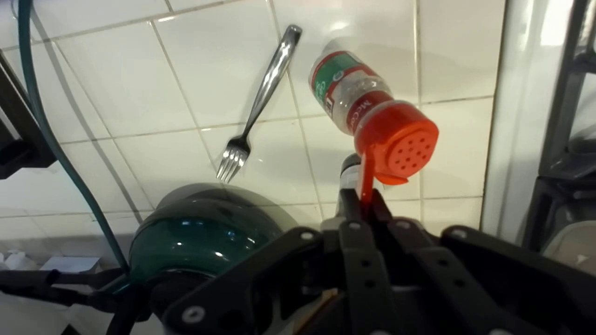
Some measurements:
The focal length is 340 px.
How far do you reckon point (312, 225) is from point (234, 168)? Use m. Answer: approximately 0.120 metres
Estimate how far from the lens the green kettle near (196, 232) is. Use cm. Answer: approximately 37.2 centimetres
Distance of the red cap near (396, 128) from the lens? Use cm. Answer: approximately 16.7 centimetres
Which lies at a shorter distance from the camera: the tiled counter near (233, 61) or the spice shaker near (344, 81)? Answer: the spice shaker
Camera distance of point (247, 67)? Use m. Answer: approximately 0.311 metres
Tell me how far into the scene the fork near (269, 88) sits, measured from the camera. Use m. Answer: approximately 0.314 metres
